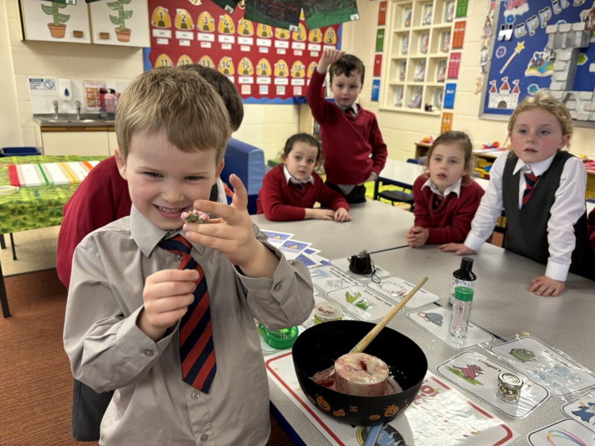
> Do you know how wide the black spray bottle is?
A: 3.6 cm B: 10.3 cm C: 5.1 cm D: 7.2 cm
C
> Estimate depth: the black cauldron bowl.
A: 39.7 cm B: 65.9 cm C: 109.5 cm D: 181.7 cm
C
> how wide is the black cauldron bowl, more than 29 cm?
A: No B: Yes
A
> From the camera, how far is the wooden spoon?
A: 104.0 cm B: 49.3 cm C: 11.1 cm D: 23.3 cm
A
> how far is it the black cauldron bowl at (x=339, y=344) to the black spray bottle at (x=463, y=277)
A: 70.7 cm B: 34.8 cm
B
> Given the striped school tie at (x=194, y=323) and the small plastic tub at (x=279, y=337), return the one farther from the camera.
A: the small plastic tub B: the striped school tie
A
